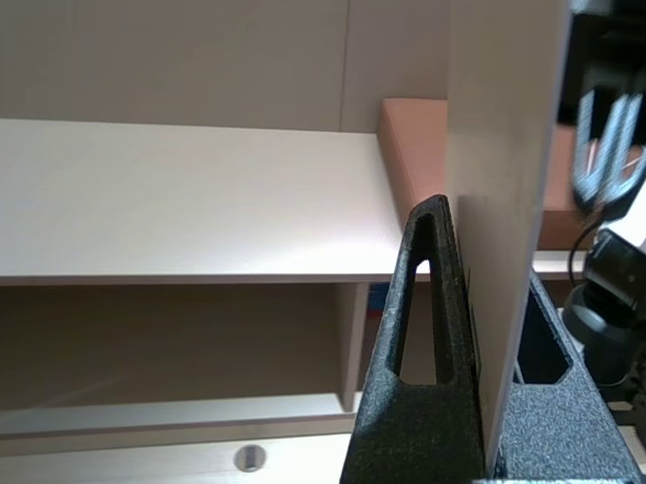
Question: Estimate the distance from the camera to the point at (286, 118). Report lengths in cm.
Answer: around 123.9 centimeters

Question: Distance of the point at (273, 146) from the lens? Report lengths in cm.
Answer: around 119.3 centimeters

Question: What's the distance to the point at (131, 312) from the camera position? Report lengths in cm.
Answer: around 127.2 centimeters

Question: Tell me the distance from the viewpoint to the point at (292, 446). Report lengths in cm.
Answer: around 111.3 centimeters

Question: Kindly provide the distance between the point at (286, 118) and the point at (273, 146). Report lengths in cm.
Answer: around 8.7 centimeters

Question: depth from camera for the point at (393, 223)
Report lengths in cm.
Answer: around 102.3 centimeters

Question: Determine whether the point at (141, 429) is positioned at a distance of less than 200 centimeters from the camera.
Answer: yes

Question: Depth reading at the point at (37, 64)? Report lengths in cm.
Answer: around 108.9 centimeters

